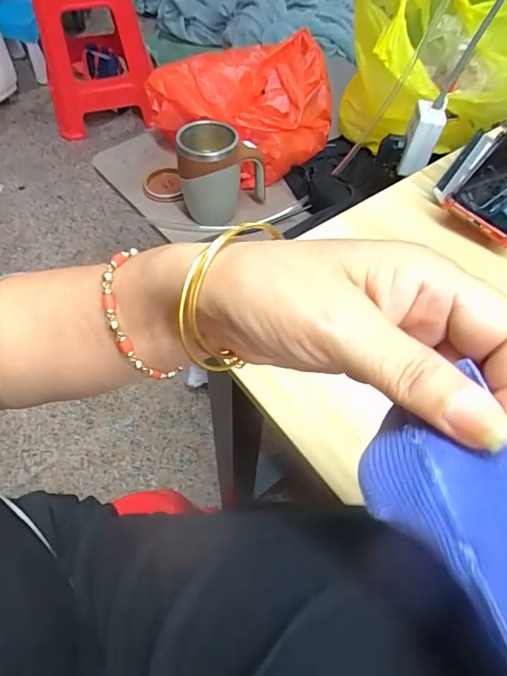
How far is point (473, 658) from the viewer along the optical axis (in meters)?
0.152

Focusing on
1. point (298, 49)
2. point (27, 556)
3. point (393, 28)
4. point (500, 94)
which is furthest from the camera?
point (298, 49)

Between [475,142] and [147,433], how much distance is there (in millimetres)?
888

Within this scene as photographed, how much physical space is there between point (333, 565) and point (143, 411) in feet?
3.147

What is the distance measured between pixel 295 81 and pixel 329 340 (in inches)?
26.46

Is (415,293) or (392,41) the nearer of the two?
(415,293)

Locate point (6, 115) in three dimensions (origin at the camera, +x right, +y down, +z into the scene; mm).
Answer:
(-1013, -915, 1789)

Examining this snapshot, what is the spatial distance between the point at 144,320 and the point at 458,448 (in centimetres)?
14.7

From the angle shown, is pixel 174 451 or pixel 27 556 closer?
pixel 27 556

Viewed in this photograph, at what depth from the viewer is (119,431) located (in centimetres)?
106.0

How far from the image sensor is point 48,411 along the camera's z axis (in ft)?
3.569

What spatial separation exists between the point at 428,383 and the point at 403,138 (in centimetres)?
57.7

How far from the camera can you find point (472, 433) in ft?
0.419

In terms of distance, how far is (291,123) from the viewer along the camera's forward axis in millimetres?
670

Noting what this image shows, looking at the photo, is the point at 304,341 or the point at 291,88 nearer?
the point at 304,341

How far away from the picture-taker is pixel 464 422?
0.130m

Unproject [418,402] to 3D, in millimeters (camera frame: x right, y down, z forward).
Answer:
(52, 20, 137)

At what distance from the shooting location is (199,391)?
1118mm

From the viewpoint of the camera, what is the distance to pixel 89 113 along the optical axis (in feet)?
5.321

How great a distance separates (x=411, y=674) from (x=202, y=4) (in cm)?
252.6

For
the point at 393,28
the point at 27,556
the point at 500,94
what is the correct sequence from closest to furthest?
the point at 27,556, the point at 393,28, the point at 500,94

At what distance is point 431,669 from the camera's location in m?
0.158

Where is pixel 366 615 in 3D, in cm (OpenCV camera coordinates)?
(4.5, 11.1, 17.4)
